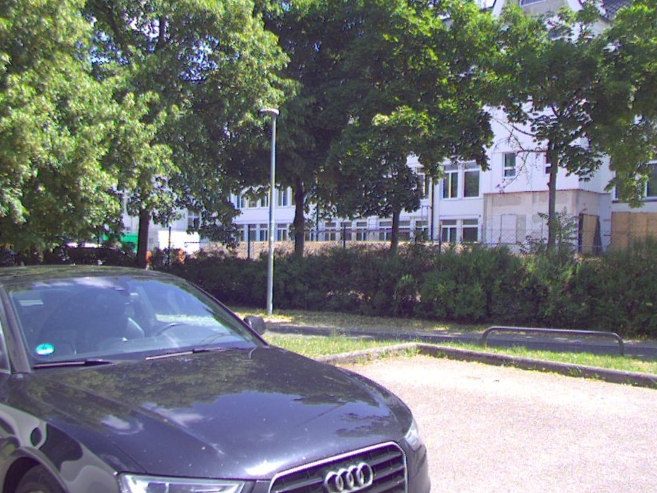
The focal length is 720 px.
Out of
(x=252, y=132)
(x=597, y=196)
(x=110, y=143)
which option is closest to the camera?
(x=110, y=143)

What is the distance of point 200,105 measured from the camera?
835 inches

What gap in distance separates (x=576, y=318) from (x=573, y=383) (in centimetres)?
653

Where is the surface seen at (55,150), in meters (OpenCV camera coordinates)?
(-4.40, -1.48, 11.63)

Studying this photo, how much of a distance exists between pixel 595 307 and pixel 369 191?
17.8 feet

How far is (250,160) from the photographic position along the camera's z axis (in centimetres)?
2091

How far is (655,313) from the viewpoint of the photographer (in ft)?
45.5

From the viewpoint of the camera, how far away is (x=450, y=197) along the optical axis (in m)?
57.1

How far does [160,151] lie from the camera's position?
1598cm

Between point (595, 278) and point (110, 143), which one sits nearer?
point (110, 143)

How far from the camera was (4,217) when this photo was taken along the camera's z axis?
12.0 meters

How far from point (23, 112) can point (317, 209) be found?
12077 millimetres

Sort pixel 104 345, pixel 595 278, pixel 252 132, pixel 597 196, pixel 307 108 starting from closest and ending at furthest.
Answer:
pixel 104 345
pixel 595 278
pixel 307 108
pixel 252 132
pixel 597 196

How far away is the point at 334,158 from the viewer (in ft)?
56.2

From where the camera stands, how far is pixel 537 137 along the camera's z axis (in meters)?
16.4

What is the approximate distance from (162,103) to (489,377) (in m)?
11.4

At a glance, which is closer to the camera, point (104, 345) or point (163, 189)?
point (104, 345)

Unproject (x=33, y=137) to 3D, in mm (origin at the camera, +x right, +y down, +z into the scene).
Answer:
(-4165, -1480, 10189)

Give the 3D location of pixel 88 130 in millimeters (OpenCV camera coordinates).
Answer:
(-3723, -1723, 11189)

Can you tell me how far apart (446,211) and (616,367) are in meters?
49.1

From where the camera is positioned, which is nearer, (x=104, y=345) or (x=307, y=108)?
(x=104, y=345)

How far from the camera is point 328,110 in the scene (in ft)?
61.1

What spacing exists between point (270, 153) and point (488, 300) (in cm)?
680
